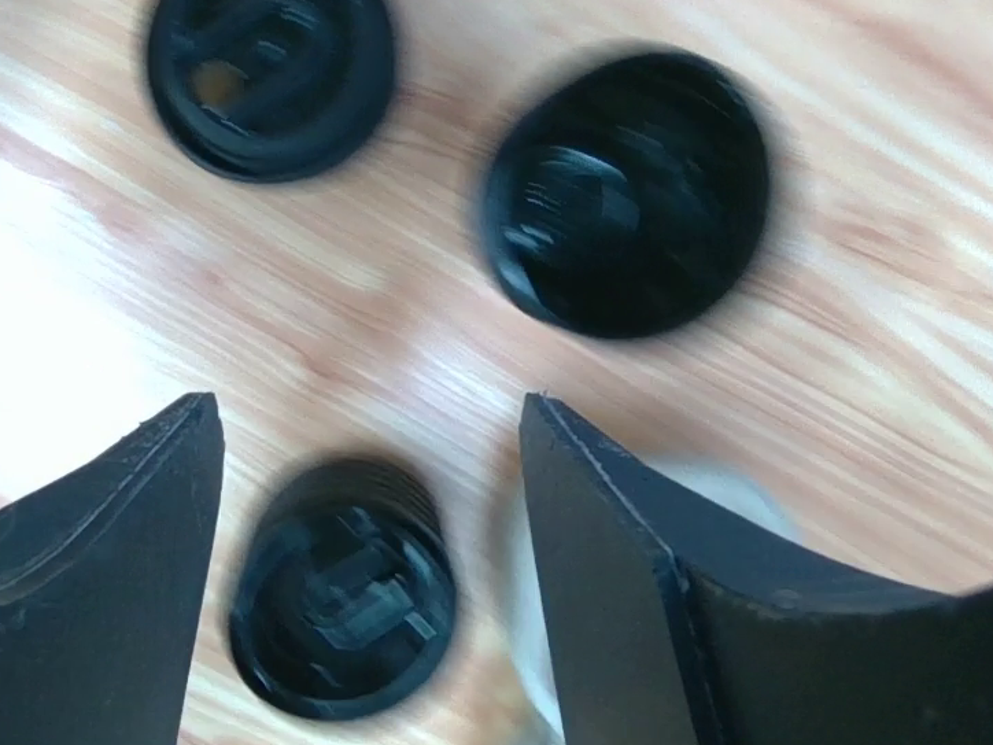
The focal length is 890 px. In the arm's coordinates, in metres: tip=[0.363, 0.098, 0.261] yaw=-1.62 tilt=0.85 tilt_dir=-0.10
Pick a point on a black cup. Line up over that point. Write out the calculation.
Black cup: at (626, 188)
Spot straight below the gripper: (343, 327)
Offset right in the picture ≈ 0.086 m
Offset up in the picture ≈ 0.049 m
Picture right, in the arm's axes = (cos(yaw), sin(yaw)) = (cos(-1.62), sin(-1.62)) = (-0.049, -0.999)
Picture up, in the arm's axes = (-sin(yaw), cos(yaw)) = (0.999, -0.049)
Move = offset right × picture right + offset up × picture up = 0.086 × (-0.049, -0.999) + 0.049 × (0.999, -0.049) = (0.045, -0.088) m
Target = tip + move = (0.363, 0.098) + (0.045, -0.088) = (0.408, 0.010) m
Length of the move = √(0.045² + (-0.088)²) = 0.099 m
Lined up already (within 0.02 m)? 0.099 ≥ 0.02, so no
